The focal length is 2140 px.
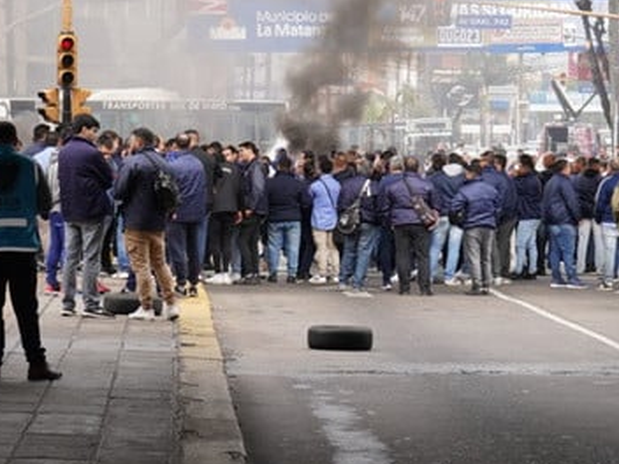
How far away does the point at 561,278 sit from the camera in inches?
1141

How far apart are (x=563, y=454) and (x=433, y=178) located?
16.7 m

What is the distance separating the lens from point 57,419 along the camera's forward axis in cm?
1092

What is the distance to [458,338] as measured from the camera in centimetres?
1947

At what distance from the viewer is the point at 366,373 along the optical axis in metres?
15.7

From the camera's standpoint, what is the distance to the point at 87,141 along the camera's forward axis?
17.8m

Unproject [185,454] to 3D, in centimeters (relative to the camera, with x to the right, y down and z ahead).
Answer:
(-56, 100, 964)

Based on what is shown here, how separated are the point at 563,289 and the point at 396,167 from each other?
9.01 feet

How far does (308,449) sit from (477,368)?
523 cm

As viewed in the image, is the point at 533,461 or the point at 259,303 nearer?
the point at 533,461

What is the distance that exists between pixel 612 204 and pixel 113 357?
11177mm

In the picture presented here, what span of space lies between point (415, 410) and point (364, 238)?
14.2 m

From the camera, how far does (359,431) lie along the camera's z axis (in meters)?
12.1

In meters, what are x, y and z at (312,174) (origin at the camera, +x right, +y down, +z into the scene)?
(0.03, -0.76, 28.49)

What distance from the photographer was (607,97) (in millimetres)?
72180

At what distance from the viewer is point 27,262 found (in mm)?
13218

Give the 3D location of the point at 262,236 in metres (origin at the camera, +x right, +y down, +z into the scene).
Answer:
(-0.65, 0.06, 29.43)

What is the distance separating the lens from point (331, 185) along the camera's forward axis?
28213mm

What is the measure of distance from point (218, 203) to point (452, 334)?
8.40 metres
